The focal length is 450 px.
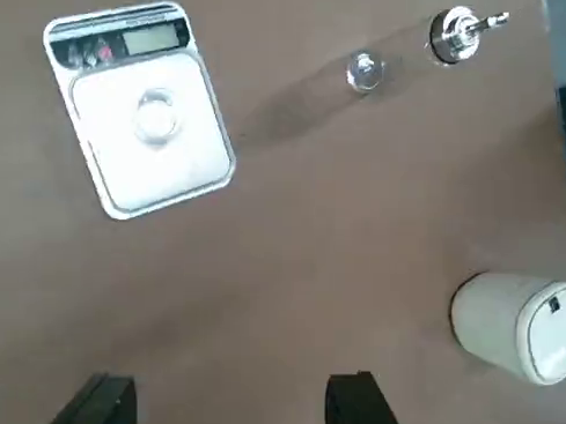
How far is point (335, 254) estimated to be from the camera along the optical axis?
0.61m

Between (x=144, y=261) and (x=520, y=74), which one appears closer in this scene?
(x=144, y=261)

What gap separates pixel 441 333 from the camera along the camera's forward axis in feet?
2.28

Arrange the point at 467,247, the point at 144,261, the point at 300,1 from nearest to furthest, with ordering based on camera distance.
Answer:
the point at 144,261 → the point at 300,1 → the point at 467,247

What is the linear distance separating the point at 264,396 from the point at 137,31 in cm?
45.9

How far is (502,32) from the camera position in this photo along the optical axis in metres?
0.72

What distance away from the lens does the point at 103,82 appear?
44.5 cm

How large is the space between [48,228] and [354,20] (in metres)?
0.46

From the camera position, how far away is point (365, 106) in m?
0.62

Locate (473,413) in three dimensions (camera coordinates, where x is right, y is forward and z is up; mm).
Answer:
(319, 737, -337)

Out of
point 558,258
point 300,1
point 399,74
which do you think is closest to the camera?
point 300,1

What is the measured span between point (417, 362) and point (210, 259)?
37.0 centimetres

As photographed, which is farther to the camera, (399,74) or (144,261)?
(399,74)

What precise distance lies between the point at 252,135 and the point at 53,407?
15.02 inches

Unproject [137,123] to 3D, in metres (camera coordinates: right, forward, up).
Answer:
(-0.150, 0.459, 0.091)

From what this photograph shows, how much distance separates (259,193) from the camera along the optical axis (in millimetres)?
555

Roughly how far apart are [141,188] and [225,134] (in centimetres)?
10.8

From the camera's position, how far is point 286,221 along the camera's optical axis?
1.878 feet

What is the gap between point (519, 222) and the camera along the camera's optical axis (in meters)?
0.76

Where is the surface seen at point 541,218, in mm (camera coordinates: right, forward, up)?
(438, 777, -13)

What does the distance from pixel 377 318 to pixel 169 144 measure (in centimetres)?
38.0

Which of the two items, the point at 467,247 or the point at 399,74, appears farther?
the point at 467,247

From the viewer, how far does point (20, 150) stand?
440 mm
